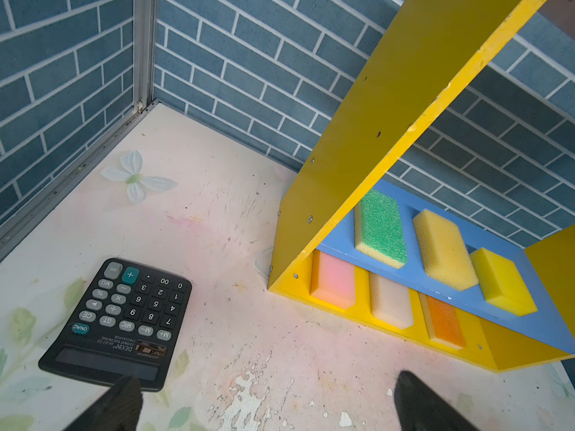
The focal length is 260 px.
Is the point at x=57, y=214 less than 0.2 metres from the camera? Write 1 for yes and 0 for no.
0

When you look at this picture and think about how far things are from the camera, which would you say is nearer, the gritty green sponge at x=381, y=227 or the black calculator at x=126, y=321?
The closer one is the black calculator.

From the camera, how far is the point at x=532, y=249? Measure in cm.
Approximately 58.4 centimetres.

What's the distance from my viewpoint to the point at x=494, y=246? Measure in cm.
Its depth is about 54.5 centimetres.

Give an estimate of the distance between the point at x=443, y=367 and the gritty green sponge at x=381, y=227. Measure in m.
Close to 0.324 metres.

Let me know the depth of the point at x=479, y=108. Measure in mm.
551 millimetres or so.

